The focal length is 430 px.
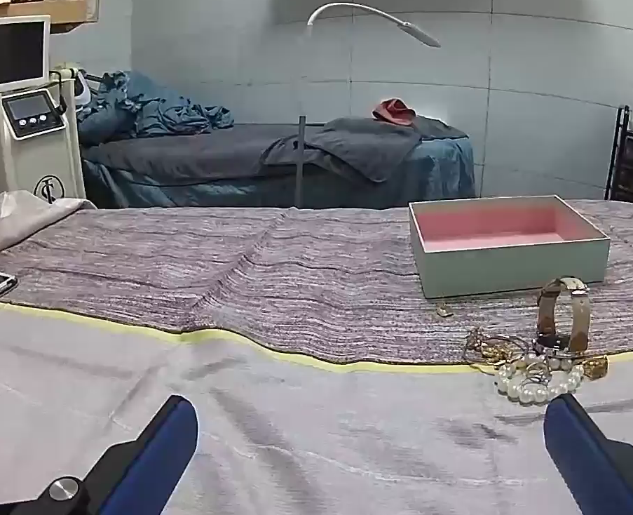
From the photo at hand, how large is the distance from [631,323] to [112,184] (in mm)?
1769

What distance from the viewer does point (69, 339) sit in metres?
0.337

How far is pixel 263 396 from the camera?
0.898 feet

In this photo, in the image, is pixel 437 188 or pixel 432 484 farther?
pixel 437 188

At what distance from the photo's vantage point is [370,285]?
0.433 m

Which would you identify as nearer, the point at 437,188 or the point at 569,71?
the point at 437,188

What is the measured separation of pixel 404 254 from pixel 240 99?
6.042 feet

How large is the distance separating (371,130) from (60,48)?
2.215 meters

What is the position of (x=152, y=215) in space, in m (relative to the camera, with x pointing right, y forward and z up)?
(-0.277, 0.688, 0.072)

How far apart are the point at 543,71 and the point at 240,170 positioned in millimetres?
1084

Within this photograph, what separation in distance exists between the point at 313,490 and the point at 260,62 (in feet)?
6.788

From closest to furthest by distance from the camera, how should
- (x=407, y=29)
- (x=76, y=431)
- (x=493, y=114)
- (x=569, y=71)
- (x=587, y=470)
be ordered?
1. (x=587, y=470)
2. (x=76, y=431)
3. (x=407, y=29)
4. (x=569, y=71)
5. (x=493, y=114)

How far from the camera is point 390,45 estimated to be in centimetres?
156.4

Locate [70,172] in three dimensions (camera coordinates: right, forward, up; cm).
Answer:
(-88.9, 134.8, 30.4)

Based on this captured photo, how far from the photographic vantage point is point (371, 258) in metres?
0.495

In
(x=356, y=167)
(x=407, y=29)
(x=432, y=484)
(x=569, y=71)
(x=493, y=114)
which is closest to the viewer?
(x=432, y=484)

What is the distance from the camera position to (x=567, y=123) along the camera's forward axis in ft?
4.185

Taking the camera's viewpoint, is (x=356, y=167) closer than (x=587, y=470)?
No

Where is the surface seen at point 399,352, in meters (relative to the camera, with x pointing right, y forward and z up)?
(0.063, 0.324, -0.074)

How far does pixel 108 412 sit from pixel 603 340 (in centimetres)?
37.8

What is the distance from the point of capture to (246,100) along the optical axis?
2067 mm

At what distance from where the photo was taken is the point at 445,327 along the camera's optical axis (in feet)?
1.153

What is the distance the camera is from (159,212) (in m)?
0.701
